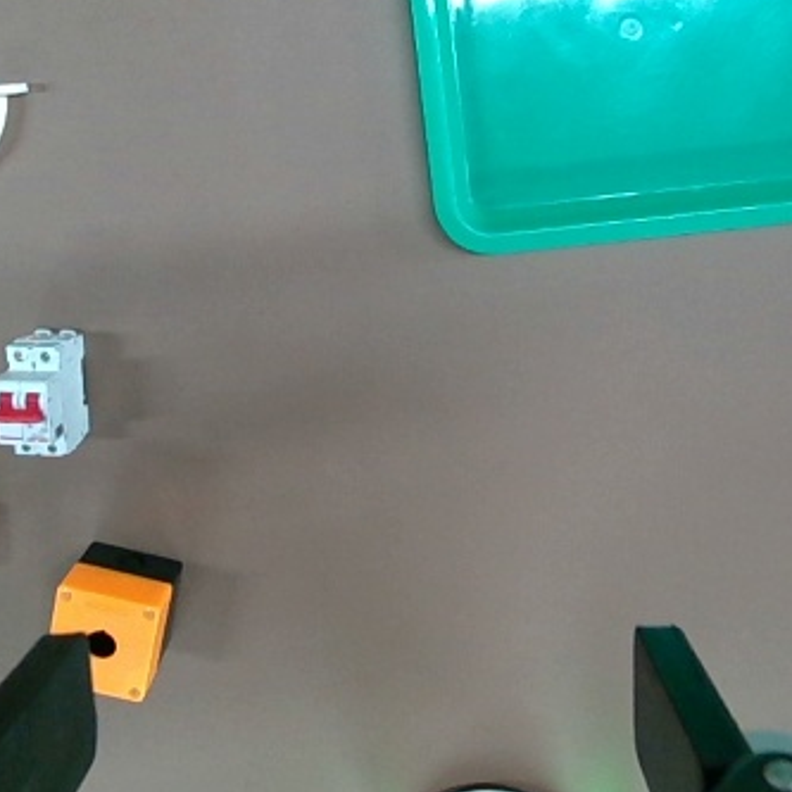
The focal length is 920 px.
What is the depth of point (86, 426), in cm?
65.3
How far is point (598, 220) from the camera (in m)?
0.596
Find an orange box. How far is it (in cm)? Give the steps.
Pixel: (115, 598)
Edge pixels: (55, 608), (166, 633)
Size in pixels = √((166 - 55)² + (633 - 608)²) = 114 px
Real size ≈ 7.7 cm
Distance from the camera = focal length × real size / size in pixels = 920 × 7.7 / 114 = 62.1 cm
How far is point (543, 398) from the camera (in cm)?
64.7
